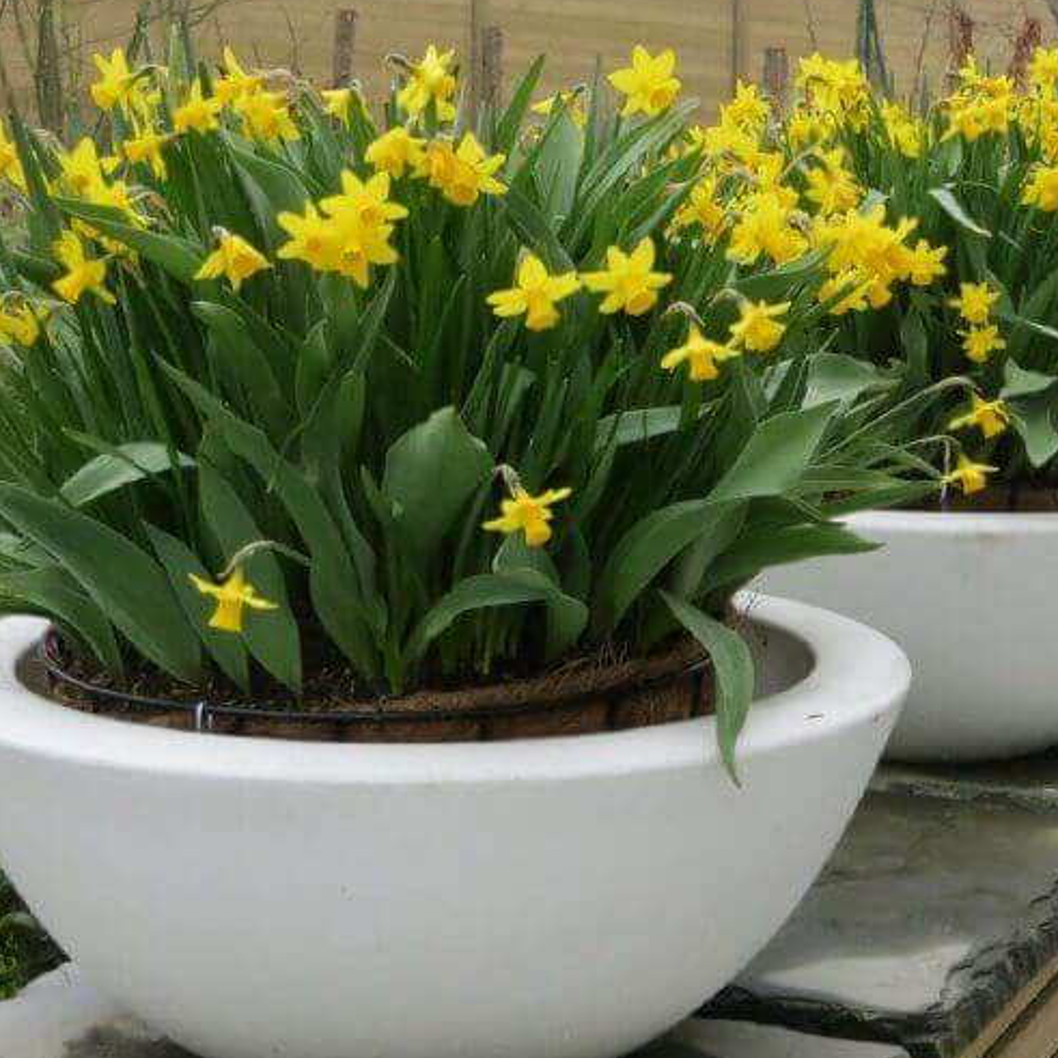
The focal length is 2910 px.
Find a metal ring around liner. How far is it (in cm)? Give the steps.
Position in the image: (298, 718)
Endpoints: (39, 660), (705, 666)
Size in pixels = √((705 − 39)² + (666 − 660)²) = 666 px
Real size ≈ 33.8 cm
Distance = focal length × real size ÷ size in pixels = 2910 × 33.8 ÷ 666 = 147.7 cm
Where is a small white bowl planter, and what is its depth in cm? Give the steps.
Position in the image: (414, 865)
Endpoints: (9, 873), (828, 847)
Size in pixels = √((828 − 9)² + (873 − 847)²) = 819 px
Real size ≈ 39.3 cm
Distance = focal length × real size ÷ size in pixels = 2910 × 39.3 ÷ 819 = 139.6 cm
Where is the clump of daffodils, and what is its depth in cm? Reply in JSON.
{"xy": [376, 376], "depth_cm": 147.0}
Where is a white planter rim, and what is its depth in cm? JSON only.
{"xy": [412, 766], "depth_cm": 135.5}
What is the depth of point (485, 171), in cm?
141.9
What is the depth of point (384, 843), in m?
1.349
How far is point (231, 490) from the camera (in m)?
1.425
